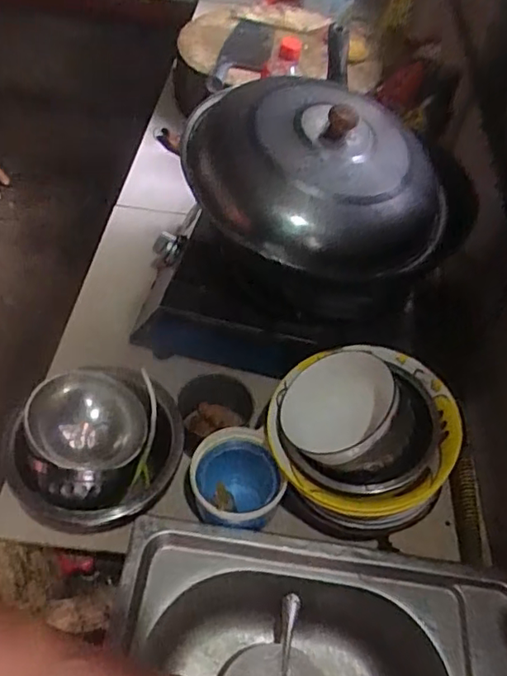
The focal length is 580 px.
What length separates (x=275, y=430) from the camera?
0.626 metres

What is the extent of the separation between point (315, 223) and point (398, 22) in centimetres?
73.4

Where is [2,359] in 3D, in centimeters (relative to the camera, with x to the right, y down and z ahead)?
(-82.0, 7.2, 190.2)

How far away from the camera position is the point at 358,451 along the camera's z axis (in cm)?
57.0

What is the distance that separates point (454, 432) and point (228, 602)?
0.329 m

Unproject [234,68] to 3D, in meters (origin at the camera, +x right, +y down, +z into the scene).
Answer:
(-0.035, -0.490, 1.062)

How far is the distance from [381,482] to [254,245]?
0.282 meters

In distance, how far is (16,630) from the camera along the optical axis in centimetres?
35.8

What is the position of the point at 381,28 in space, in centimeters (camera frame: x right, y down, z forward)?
(26.0, -62.6, 118.4)

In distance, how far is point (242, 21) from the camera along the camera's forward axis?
1136 mm

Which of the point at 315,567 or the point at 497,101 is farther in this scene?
the point at 497,101

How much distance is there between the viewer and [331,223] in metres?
0.640

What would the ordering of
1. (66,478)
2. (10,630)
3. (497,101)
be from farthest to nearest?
(497,101)
(66,478)
(10,630)

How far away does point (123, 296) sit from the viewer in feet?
3.128

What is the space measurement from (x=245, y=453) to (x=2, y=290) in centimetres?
158.3

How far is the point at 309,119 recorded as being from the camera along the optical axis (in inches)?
26.00

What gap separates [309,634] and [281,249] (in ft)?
1.488

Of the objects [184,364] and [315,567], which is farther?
[184,364]

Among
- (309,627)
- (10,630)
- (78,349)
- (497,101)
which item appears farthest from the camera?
(78,349)

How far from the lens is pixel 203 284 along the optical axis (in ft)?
2.536

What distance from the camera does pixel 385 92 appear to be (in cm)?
121.5

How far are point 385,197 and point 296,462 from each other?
0.302 m

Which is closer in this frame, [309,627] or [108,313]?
[309,627]
